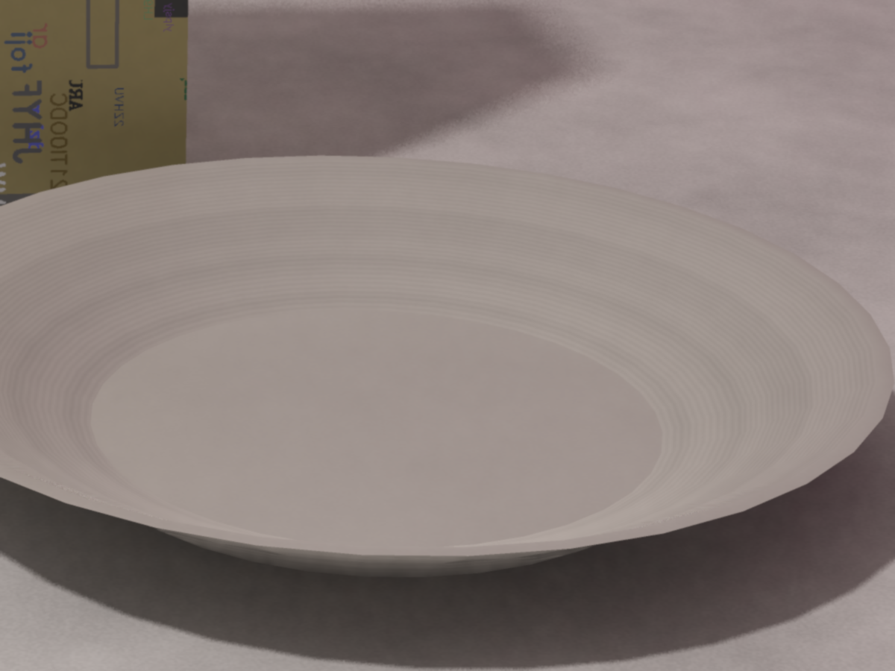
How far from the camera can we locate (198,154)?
666 millimetres

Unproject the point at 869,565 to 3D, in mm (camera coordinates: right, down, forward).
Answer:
(74, 40, 481)

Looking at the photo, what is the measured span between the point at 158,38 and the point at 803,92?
0.702 feet

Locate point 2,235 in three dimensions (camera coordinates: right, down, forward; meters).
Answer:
(-0.089, -0.020, 0.549)

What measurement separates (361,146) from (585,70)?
3.71 inches

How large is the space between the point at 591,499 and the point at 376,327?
86mm

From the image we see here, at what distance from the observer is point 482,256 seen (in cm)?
57.8

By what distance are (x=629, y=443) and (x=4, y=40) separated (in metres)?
0.17

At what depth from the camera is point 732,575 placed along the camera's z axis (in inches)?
18.70

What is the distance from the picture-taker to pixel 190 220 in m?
0.57

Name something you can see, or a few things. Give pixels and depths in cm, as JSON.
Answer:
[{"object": "plate", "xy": [414, 361], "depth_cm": 54.4}]

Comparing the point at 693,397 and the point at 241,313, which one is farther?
the point at 241,313

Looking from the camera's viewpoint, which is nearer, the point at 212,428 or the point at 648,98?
the point at 212,428

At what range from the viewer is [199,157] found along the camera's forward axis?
2.177 feet

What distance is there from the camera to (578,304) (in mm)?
564

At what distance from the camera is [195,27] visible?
0.77m

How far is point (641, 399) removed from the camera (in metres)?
0.53

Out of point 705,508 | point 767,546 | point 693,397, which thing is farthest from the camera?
point 693,397
